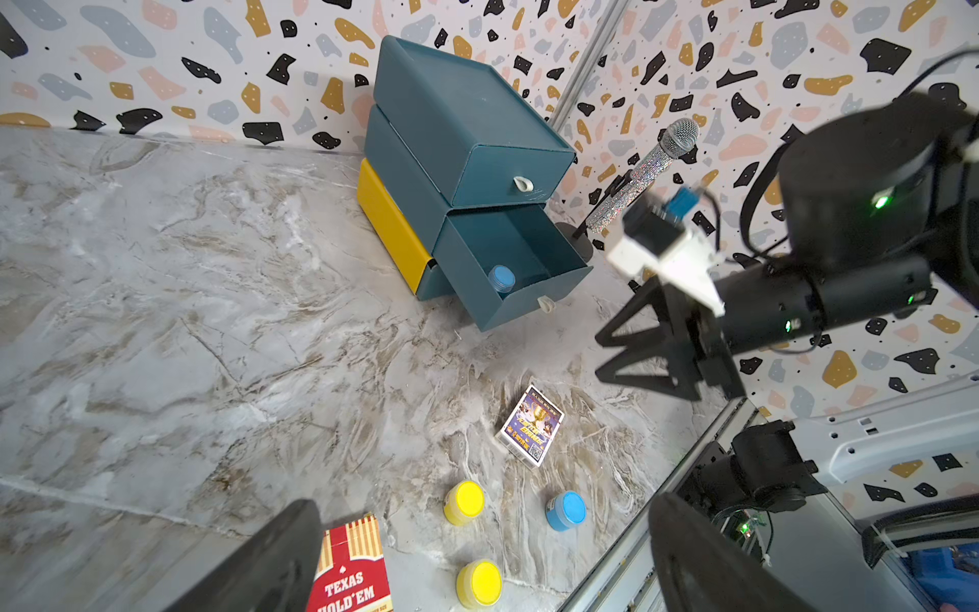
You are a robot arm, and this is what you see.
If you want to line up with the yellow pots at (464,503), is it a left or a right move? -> left
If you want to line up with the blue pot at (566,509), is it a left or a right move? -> right
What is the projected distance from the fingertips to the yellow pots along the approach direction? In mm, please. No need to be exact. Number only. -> 156
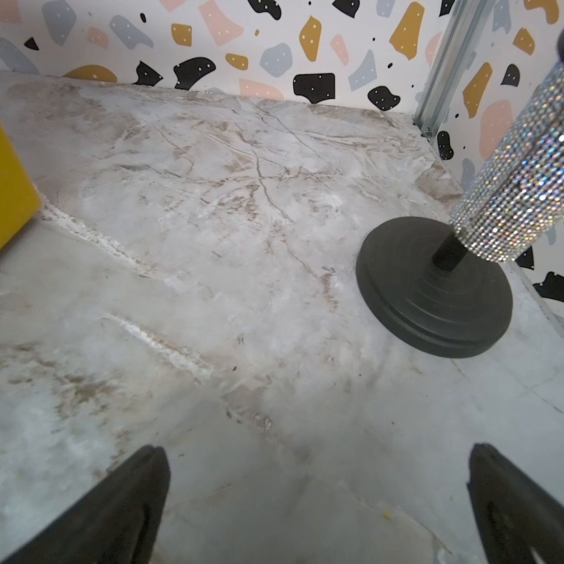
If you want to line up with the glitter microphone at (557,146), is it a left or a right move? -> right
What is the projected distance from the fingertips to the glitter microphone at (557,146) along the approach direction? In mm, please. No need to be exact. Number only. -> 53
